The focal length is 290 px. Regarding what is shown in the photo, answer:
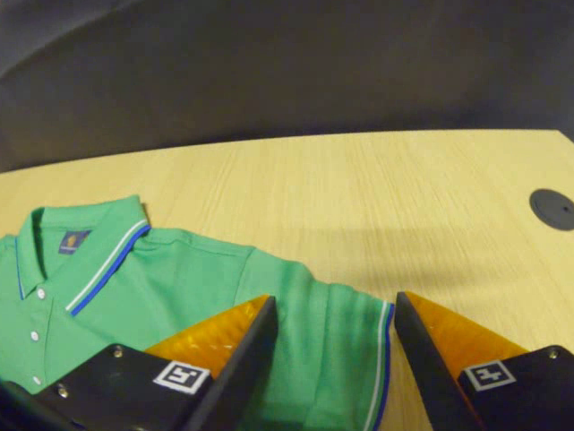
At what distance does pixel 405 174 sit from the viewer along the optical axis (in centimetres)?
22.3

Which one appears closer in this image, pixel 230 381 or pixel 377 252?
pixel 230 381

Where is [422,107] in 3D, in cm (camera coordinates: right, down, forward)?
(14.6, -13.3, 26.9)

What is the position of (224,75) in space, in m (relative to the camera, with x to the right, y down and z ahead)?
(-0.068, -0.153, 0.250)

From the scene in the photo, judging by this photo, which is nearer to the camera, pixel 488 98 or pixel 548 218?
pixel 548 218

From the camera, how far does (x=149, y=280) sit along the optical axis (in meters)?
0.18

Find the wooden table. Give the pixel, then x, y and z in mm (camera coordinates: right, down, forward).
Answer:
(403, 205), at (85, -7, 199)

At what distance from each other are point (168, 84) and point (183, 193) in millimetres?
134

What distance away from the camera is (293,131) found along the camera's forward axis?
0.30 m

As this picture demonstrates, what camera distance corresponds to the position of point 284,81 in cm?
25.5

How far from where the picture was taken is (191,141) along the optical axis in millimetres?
315

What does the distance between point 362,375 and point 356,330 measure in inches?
1.16

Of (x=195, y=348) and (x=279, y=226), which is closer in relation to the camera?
(x=195, y=348)

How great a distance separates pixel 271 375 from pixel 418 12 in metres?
0.34

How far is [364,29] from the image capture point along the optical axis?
0.669ft

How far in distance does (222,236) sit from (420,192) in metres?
0.15

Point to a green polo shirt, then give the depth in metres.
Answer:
(179, 286), 0.177 metres

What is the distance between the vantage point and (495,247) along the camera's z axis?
0.16m

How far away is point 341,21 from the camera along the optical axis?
19.9 cm
